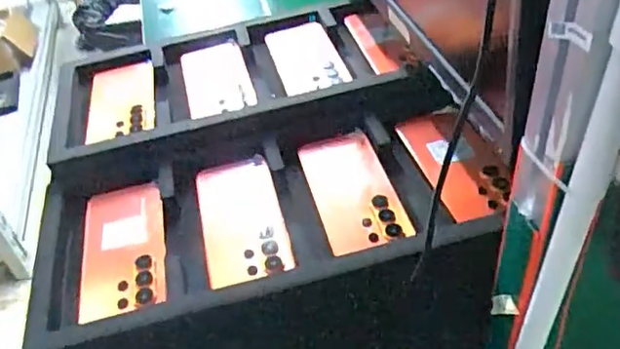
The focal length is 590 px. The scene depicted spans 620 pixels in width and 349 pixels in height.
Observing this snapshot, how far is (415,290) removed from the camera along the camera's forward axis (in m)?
0.524

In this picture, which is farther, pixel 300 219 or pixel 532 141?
pixel 300 219

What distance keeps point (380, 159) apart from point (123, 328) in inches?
12.62

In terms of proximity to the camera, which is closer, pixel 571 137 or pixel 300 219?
pixel 571 137

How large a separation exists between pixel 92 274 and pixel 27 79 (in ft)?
7.785

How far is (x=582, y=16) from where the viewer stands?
1.066 ft

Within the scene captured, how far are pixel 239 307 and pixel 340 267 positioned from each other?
96 mm

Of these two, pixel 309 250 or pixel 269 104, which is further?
pixel 269 104

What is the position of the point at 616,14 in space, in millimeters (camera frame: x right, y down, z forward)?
(158, -83, 303)

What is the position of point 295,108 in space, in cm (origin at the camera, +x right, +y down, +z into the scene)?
(-1.6, -7.6, 67.7)

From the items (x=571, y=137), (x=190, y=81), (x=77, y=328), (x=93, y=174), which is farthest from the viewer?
(x=190, y=81)

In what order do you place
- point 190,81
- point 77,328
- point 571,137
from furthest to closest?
point 190,81, point 77,328, point 571,137

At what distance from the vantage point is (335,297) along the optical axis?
527 mm

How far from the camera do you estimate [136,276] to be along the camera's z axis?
1.787ft

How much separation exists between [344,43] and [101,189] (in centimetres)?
37.3

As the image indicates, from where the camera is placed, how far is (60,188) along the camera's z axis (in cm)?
61.9

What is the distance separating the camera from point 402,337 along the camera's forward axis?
1.847 ft

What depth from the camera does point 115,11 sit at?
2.249 m

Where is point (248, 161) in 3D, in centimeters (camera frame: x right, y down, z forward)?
(-6.9, -1.5, 65.6)

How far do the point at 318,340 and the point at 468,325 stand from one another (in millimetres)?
147

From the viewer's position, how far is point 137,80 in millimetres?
779

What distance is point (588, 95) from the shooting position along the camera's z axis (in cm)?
34.9

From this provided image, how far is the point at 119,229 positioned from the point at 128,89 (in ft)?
0.846
